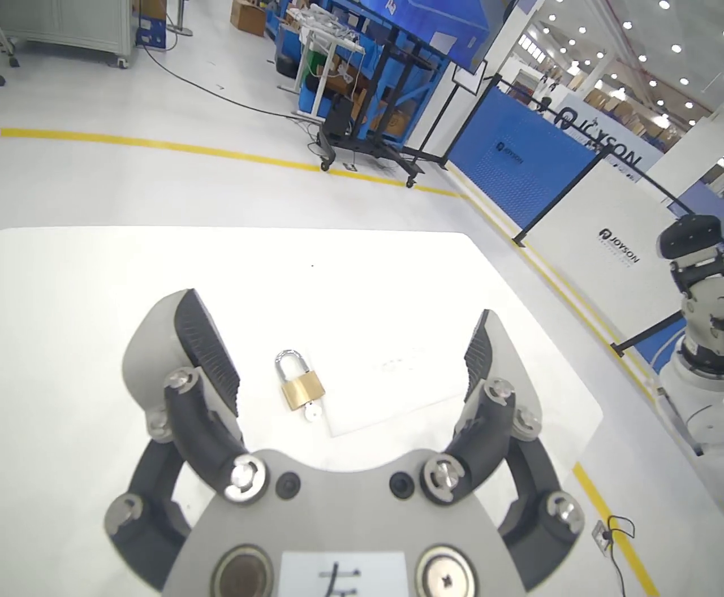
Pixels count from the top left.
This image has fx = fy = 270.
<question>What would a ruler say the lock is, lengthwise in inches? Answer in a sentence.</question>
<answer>At full length, the lock measures close to 3.7 inches.</answer>
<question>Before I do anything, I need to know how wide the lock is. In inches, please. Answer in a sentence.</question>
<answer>The true width of the lock is 1.8 inches.</answer>
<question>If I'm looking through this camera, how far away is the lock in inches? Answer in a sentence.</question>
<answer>Measured from the camera, the lock is 12.8 inches away.</answer>
